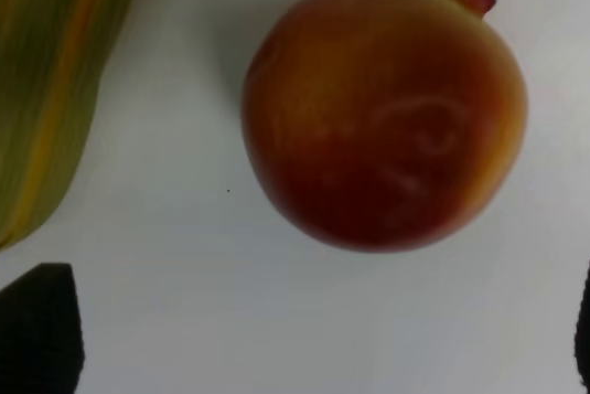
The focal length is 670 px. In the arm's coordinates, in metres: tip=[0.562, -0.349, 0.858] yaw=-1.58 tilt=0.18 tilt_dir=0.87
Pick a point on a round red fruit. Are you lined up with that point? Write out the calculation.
Round red fruit: at (384, 112)
Spot straight below the gripper: (355, 212)
Offset right in the picture ≈ 0.006 m
Offset up in the picture ≈ 0.025 m
Picture right, in the arm's axes = (cos(yaw), sin(yaw)) = (cos(-1.58), sin(-1.58)) = (-0.009, -1.000)
Picture up, in the arm's axes = (-sin(yaw), cos(yaw)) = (1.000, -0.009)
Move = offset right · picture right + offset up · picture up = 0.006 · (-0.009, -1.000) + 0.025 · (1.000, -0.009) = (0.025, -0.006) m
Target = tip + move = (0.562, -0.349) + (0.025, -0.006) = (0.587, -0.355) m
Length of the move = √(0.025² + (-0.006)²) = 0.026 m
Lined up (within 0.02 m)? 0.026 ≥ 0.02, so no
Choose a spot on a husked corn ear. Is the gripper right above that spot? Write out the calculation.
Husked corn ear: at (46, 39)
Spot straight below the gripper: (355, 212)
Offset right in the picture ≈ -0.092 m
Offset up in the picture ≈ 0.033 m
Picture right, in the arm's axes = (cos(yaw), sin(yaw)) = (cos(-1.58), sin(-1.58)) = (-0.009, -1.000)
Picture up, in the arm's axes = (-sin(yaw), cos(yaw)) = (1.000, -0.009)
Move = offset right · picture right + offset up · picture up = -0.092 · (-0.009, -1.000) + 0.033 · (1.000, -0.009) = (0.034, 0.092) m
Target = tip + move = (0.562, -0.349) + (0.034, 0.092) = (0.596, -0.257) m
Length of the move = √(0.034² + 0.092²) = 0.098 m
Lined up (within 0.02 m)? 0.098 ≥ 0.02, so no
